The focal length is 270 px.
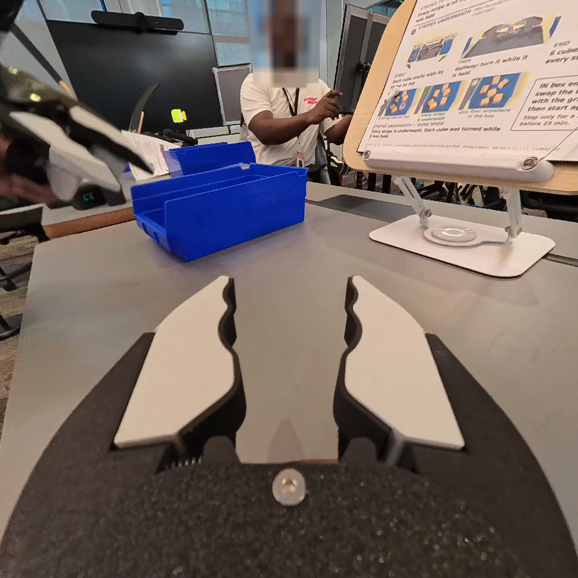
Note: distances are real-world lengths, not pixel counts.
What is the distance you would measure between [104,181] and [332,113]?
3.713 feet

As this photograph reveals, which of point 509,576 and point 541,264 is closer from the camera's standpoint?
point 509,576

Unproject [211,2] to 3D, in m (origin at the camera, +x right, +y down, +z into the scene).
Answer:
(-1.172, -4.362, 4.385)

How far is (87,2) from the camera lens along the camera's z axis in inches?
144.67

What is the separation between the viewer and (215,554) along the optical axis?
0.131 ft

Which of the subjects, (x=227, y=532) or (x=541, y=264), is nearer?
(x=227, y=532)

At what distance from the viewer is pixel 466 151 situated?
0.990 feet

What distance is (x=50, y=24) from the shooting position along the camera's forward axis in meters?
2.714

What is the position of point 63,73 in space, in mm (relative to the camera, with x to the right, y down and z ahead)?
(-2833, -2696, 3603)

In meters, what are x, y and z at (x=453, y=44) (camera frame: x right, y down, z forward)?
(0.196, -0.288, 0.332)

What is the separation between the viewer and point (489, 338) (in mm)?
246

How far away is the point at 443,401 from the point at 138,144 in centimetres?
154.5

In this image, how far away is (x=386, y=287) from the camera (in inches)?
13.27

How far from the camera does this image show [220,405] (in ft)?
0.219

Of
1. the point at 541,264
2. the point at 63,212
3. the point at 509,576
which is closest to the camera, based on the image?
the point at 509,576

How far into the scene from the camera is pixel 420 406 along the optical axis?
6.6 cm

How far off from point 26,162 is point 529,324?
496 mm

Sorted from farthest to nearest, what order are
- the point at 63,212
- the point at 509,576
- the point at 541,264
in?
the point at 63,212, the point at 541,264, the point at 509,576

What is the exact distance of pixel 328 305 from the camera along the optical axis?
12.47 inches

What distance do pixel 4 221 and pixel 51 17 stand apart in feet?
11.470

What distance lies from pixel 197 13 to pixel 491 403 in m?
6.140

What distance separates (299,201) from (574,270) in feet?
1.398
